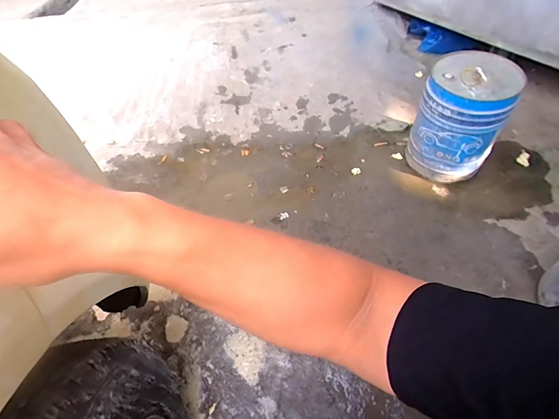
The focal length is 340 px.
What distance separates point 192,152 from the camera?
4.688ft

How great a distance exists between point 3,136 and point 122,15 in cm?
219.5

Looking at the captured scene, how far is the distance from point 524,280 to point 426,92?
643mm

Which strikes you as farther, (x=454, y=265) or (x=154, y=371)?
(x=454, y=265)

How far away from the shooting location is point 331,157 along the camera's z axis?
1347 millimetres

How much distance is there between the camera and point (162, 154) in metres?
1.424

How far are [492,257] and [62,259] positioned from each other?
1.169m

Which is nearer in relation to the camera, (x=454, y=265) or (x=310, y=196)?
(x=454, y=265)

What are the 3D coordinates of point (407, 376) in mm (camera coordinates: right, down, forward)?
(91, 118, 240)

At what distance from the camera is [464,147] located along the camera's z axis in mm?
1089

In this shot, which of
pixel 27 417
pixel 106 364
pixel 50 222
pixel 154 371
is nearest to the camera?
pixel 50 222

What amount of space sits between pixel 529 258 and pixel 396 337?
1049mm

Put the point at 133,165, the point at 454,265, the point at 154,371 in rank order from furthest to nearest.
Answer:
the point at 133,165 → the point at 454,265 → the point at 154,371

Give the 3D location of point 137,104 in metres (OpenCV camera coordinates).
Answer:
(-0.645, -0.475, 1.540)

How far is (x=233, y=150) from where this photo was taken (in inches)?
55.75

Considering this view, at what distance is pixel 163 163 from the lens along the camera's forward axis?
1.409 meters

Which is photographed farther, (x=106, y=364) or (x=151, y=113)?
(x=151, y=113)

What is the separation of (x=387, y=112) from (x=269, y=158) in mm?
633

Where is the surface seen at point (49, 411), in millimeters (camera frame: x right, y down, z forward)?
(-232, 204, 341)

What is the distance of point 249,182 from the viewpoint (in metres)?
1.278

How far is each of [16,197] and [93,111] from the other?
1663 millimetres

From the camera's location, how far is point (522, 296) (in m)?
1.010

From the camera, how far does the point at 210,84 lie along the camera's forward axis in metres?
1.607
